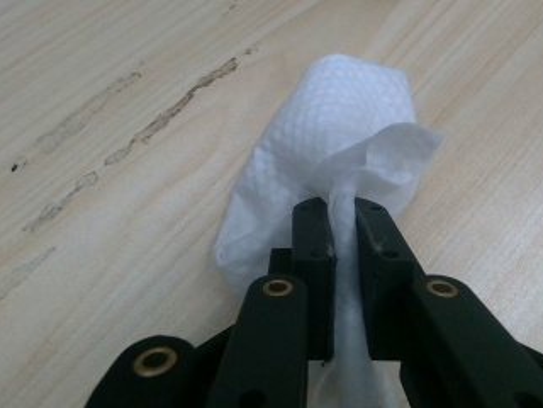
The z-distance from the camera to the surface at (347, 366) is 0.079 m.
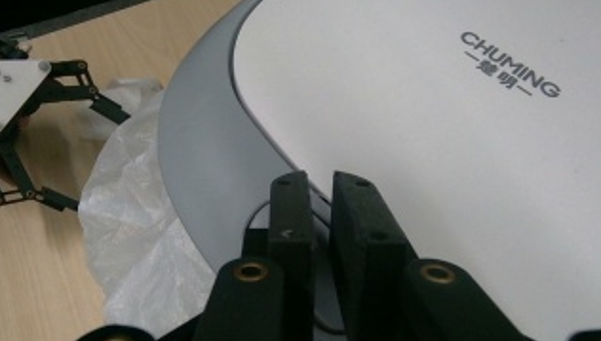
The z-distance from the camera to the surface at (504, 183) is 0.100 m.
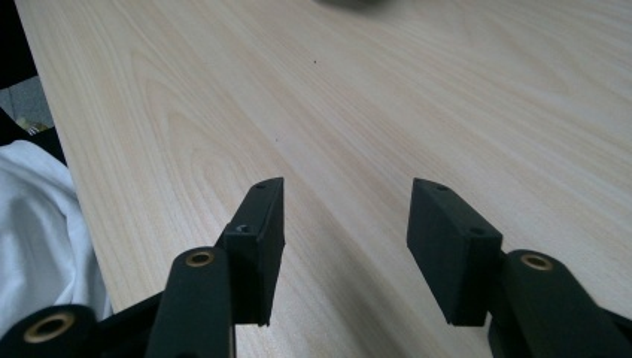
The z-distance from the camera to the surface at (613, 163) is 0.140 m.
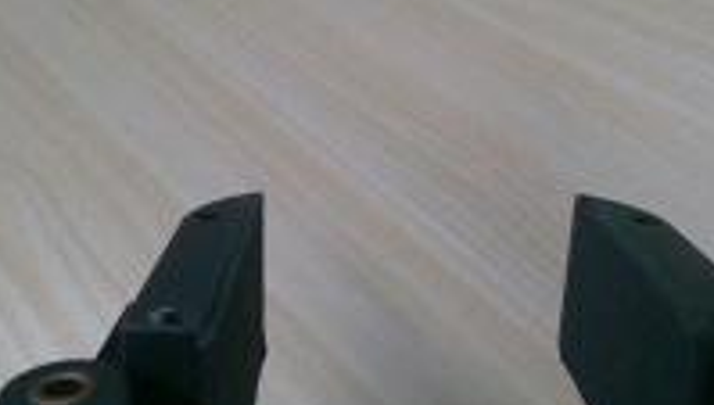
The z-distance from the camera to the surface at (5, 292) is 0.176 m.
